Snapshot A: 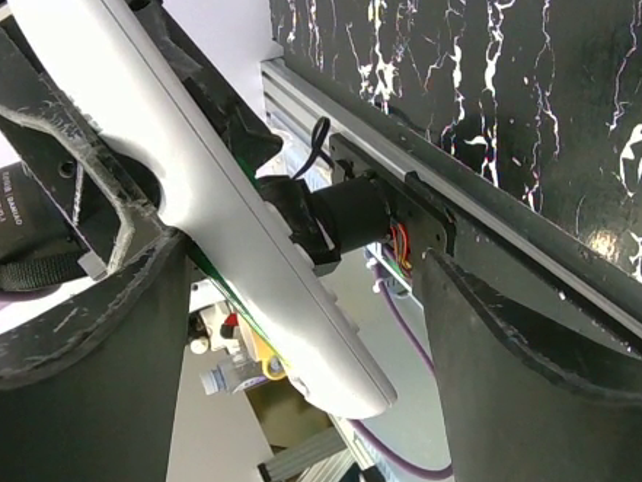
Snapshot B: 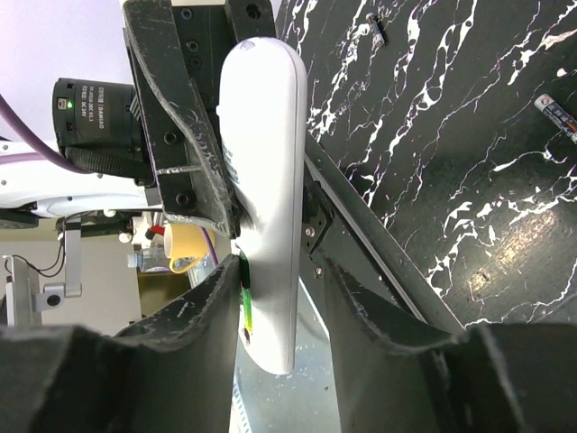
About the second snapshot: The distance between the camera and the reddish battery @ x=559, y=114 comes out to 10 inches.
